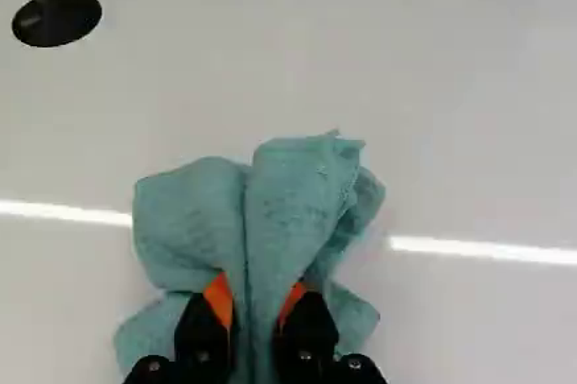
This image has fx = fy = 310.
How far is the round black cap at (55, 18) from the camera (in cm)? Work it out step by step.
Actual span: about 8.9 cm
Opposite edges: (12, 31), (101, 5)
Span in pixels = sqrt((101 - 12)^2 + (31 - 5)^2) = 93 px
Depth = focal length * actual span / span in pixels = 310 * 8.9 / 93 = 29.7 cm
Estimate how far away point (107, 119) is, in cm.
26.0
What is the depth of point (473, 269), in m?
0.213
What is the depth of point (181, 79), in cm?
28.0
